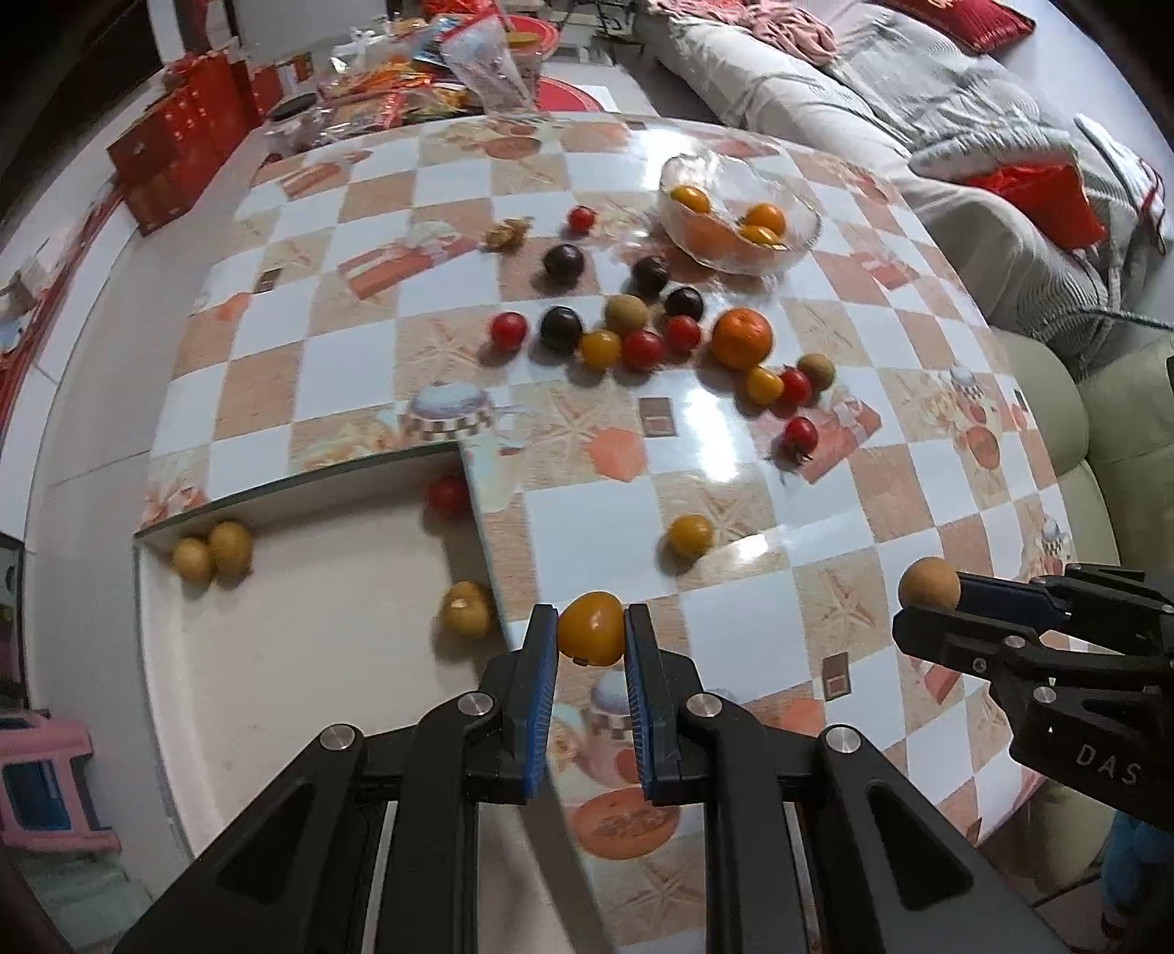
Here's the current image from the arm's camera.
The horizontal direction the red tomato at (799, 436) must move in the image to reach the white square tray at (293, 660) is left.
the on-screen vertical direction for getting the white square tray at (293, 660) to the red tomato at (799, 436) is up
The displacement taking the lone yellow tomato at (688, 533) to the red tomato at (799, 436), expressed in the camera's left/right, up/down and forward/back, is 7 centimetres to the right, 5 centimetres up and 2 centimetres forward.
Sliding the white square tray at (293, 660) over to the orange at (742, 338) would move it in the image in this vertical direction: up.
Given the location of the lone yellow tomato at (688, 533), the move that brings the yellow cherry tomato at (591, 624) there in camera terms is 5 centimetres to the right, 2 centimetres up and 10 centimetres forward.
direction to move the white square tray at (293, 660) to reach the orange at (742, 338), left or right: right
